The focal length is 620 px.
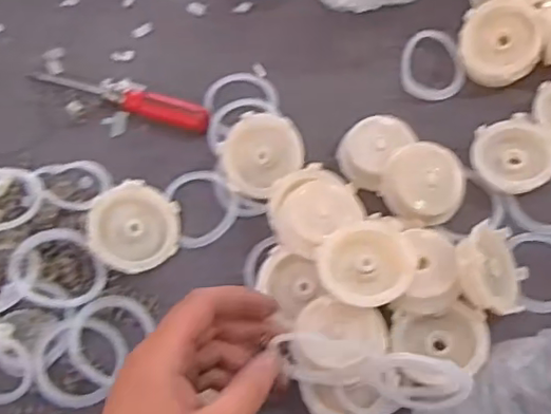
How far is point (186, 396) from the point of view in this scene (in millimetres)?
273

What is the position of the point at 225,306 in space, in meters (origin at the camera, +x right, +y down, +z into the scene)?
(-0.024, 0.047, 0.297)

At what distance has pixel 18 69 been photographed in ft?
1.62

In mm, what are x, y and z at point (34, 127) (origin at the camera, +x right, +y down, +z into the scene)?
(-173, -57, 466)

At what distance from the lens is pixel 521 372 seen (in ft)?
1.13

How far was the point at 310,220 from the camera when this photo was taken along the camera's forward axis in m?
0.38

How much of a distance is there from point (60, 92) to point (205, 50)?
11.1cm

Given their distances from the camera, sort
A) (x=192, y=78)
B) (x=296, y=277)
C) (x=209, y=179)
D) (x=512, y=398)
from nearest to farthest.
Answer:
(x=512, y=398) < (x=296, y=277) < (x=209, y=179) < (x=192, y=78)

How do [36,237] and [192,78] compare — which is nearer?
[36,237]

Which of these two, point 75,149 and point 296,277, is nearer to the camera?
point 296,277

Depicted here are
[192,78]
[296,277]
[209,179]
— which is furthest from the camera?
[192,78]

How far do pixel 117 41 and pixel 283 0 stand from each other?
13.2 centimetres

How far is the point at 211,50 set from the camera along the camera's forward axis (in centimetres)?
48.9

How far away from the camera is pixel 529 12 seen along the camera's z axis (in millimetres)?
427

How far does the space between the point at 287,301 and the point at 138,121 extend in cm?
18.0

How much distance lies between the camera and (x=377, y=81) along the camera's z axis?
45.7 centimetres

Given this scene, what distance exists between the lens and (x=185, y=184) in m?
0.43

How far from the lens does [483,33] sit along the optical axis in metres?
0.44

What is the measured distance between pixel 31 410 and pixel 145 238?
122mm

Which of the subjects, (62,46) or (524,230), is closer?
(524,230)

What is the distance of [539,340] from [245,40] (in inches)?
11.96

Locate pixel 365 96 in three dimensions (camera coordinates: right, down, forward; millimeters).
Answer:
(66, -80, 454)

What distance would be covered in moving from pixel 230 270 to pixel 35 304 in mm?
119
